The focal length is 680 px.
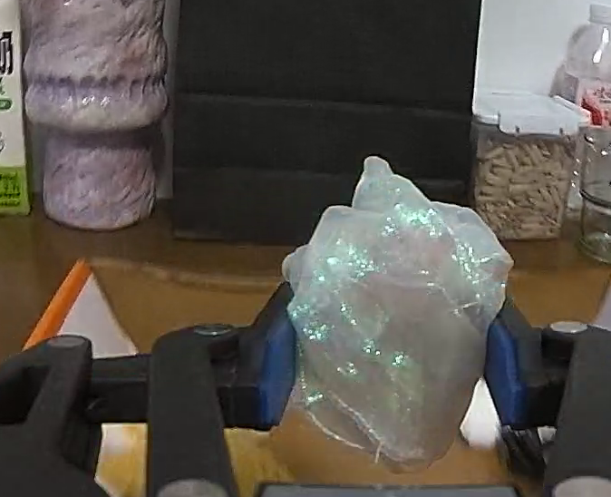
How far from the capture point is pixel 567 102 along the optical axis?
63.9cm

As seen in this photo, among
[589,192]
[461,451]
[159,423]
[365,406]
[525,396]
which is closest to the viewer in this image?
[159,423]

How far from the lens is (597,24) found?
24.47 inches

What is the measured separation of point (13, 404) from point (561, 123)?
57.5 cm

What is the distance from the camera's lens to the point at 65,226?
0.617 m

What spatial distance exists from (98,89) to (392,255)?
47.9cm

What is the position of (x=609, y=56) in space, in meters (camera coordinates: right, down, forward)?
(0.316, -0.194, 0.633)

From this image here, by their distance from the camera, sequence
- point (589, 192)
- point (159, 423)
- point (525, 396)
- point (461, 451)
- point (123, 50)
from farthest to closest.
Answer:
point (589, 192) > point (123, 50) > point (461, 451) > point (525, 396) > point (159, 423)

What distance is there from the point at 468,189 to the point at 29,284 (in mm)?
396

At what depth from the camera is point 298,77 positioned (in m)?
0.563

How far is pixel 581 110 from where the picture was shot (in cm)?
61.9

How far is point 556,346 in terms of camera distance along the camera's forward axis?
0.371 ft

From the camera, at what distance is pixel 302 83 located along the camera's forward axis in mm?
565

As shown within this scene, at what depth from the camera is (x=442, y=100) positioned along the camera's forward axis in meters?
0.565

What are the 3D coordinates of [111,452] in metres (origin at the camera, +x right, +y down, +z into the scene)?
(-0.085, 0.091, 0.280)

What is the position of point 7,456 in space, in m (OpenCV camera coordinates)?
(-0.035, 0.025, 0.071)

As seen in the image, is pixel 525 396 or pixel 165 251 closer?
pixel 525 396

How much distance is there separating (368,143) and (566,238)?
0.228 meters

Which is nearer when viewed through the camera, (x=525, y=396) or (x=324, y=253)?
(x=525, y=396)

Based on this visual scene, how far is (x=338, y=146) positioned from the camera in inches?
22.97

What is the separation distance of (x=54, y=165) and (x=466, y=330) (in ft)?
1.793

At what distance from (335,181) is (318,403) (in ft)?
1.520
